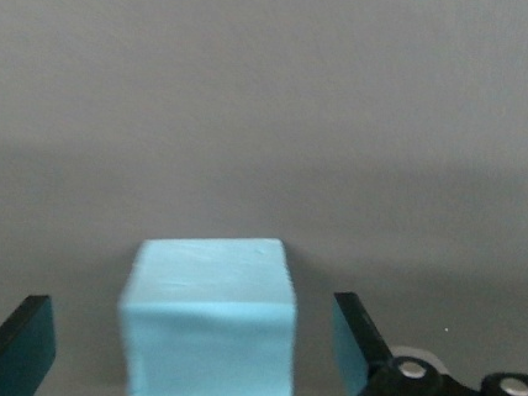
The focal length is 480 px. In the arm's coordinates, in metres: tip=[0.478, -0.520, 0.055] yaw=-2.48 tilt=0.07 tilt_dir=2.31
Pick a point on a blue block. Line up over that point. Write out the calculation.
Blue block: pixel (207, 330)
Spot straight below the gripper: (196, 308)
Error right in the picture ≈ 0.004 m
Error up in the picture ≈ -0.008 m
Picture right, in the arm's axes = (cos(yaw), sin(yaw)) = (cos(-2.48), sin(-2.48)) = (-0.789, -0.614)
Picture up, in the arm's axes = (-sin(yaw), cos(yaw)) = (0.614, -0.789)
Move = error right × picture right + error up × picture up = 0.004 × (-0.789, -0.614) + (-0.008) × (0.614, -0.789) = (-0.008, 0.004) m
Goal = tip + move = (0.478, -0.520) + (-0.008, 0.004) = (0.470, -0.516) m
Length of the move = √((-0.008)² + 0.004²) = 0.009 m
Lined up before moving (within 0.02 m)? 0.009 < 0.02, so yes
